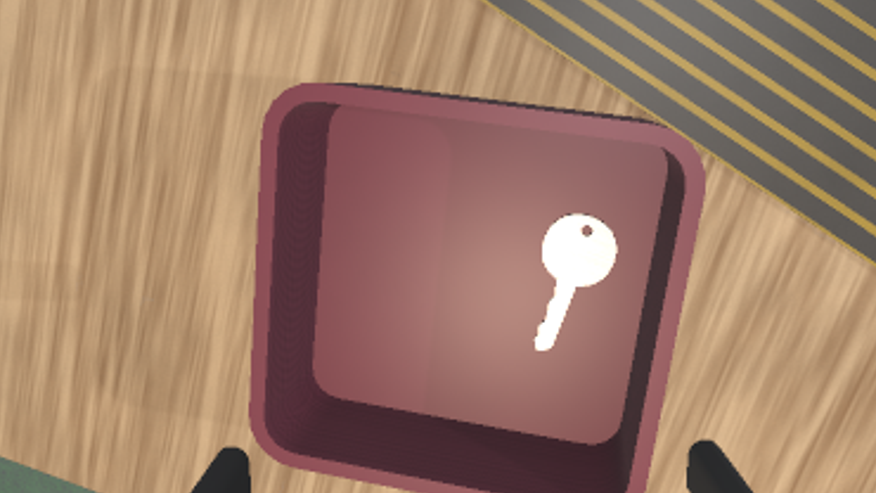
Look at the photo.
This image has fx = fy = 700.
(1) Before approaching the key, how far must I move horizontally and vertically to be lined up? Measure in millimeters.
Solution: 38 to the right, 16 up
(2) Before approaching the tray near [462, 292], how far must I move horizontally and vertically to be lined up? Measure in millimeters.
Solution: 1 to the left, 4 up
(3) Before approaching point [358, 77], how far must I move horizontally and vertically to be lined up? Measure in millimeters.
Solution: 38 to the left, 81 up
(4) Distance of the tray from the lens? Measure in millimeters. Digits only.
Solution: 258
